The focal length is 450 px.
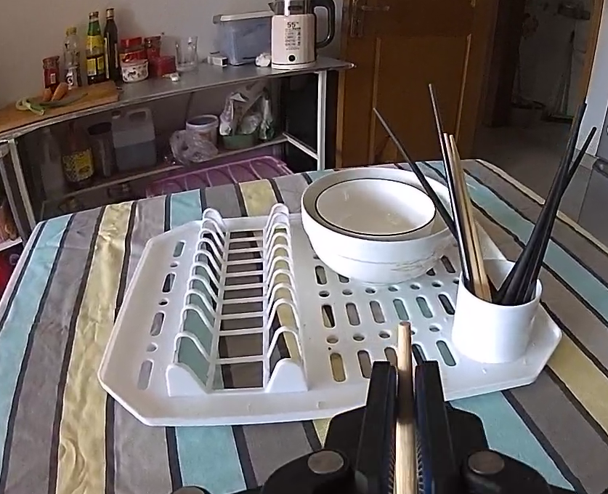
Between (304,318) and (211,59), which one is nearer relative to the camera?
(304,318)

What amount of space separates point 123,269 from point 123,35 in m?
1.301

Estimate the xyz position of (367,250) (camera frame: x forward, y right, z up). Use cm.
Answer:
(37.5, 5.3, -0.3)

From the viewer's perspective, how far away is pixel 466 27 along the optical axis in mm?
1669

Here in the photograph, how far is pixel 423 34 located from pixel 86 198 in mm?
1423

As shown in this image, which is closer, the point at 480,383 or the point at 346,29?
the point at 480,383

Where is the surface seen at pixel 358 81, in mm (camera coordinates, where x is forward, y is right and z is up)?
(1576, 182, 614)

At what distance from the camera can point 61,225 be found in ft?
1.918

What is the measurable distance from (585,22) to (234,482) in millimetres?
4233

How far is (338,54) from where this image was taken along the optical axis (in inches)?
60.43

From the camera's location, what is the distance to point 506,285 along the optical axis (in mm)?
340

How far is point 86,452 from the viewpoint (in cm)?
28.7

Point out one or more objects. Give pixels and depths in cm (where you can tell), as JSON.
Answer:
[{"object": "smooth white cylindrical cup", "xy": [497, 319], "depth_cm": 30.8}, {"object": "white plastic drying rack", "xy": [239, 309], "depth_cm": 41.7}, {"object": "light wooden chopstick", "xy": [407, 477]}]

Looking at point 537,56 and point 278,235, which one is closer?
point 278,235

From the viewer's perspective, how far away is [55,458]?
0.922ft

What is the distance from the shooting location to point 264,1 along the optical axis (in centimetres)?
159.4

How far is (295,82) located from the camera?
1.689 metres

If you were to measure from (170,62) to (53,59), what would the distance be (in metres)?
0.448
